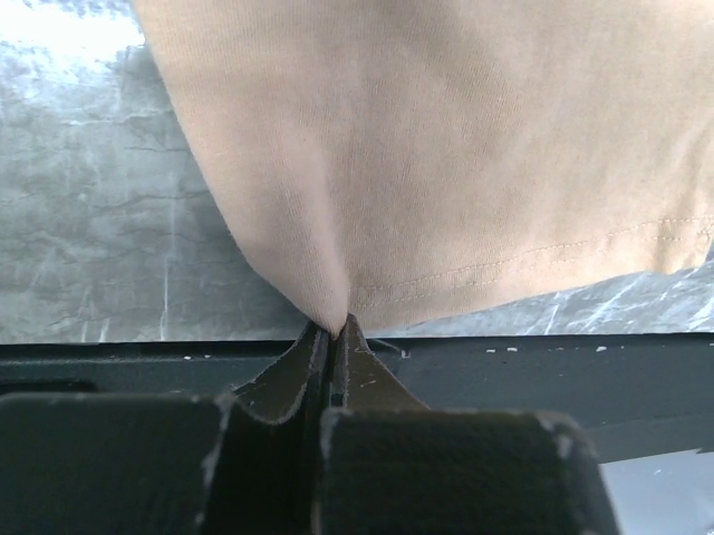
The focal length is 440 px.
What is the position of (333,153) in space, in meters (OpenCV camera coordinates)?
(-0.006, -0.032, 0.118)

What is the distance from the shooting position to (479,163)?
0.128 m

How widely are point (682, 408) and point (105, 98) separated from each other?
34.0 centimetres

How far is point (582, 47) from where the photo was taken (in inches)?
4.49

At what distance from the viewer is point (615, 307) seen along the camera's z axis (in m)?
0.191

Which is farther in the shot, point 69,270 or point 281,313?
point 281,313

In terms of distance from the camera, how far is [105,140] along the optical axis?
99mm

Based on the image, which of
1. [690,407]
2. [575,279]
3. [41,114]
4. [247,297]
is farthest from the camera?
[690,407]

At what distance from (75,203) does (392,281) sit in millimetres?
94

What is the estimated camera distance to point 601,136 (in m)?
0.133

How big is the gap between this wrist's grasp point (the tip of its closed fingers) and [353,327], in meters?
0.023

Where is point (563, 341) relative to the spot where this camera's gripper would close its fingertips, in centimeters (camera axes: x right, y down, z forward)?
(10.1, 1.5, 4.9)

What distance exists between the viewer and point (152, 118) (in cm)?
9.9

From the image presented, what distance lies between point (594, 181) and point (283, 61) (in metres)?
0.106

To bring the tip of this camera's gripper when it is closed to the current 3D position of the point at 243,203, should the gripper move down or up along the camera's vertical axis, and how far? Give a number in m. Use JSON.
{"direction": "up", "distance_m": 0.035}

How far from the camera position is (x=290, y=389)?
0.082m

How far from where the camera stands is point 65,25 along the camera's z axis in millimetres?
84

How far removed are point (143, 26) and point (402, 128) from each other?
0.211 feet

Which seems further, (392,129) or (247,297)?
(247,297)

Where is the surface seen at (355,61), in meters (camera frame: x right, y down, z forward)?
(0.000, -0.050, 0.104)

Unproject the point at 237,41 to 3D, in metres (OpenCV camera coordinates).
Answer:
(-0.025, -0.049, 0.093)

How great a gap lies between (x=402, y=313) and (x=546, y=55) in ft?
0.295

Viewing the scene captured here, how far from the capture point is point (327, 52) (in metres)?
0.101

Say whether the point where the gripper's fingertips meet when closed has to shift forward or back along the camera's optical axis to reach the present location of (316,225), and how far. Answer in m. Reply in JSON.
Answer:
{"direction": "back", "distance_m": 0.023}

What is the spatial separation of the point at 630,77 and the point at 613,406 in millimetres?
194

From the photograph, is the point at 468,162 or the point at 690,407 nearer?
the point at 468,162

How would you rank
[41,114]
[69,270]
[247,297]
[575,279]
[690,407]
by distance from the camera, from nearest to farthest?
[41,114], [69,270], [247,297], [575,279], [690,407]
